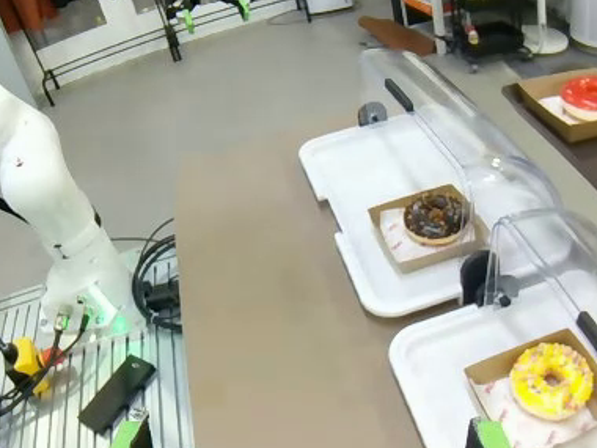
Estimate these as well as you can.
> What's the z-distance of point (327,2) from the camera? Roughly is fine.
Its depth is about 164in.
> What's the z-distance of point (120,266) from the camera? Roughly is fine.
Its depth is about 41in.
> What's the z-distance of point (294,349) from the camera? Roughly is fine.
Its depth is about 29in.
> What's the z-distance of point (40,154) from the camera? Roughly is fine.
Its depth is about 32in.
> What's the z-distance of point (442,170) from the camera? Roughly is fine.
Its depth is about 37in.
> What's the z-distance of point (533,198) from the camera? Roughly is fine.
Its depth is about 23in.
